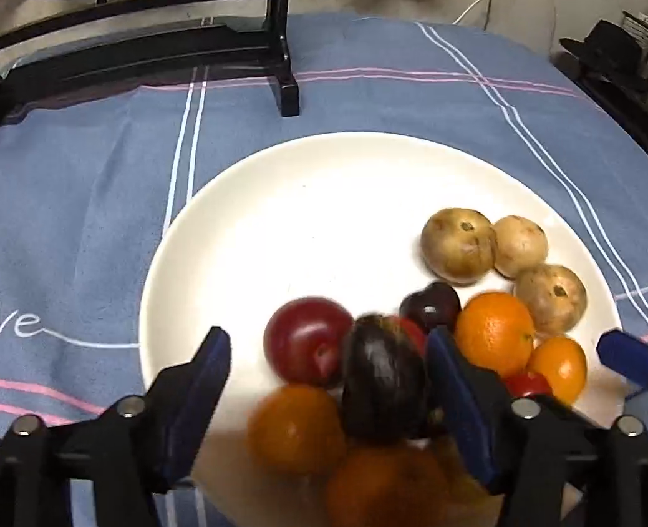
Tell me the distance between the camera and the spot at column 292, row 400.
Approx. 5 in.
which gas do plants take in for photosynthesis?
carbon dioxide
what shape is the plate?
round
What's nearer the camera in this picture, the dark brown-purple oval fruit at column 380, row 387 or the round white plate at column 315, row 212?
The dark brown-purple oval fruit.
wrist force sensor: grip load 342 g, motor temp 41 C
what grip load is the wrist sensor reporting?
The grip load is 342 g.
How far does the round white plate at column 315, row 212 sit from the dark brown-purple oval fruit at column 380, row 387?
Approx. 6 in.
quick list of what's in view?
plate, assorted fruit, cloth, black gripper fingers
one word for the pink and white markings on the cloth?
lines
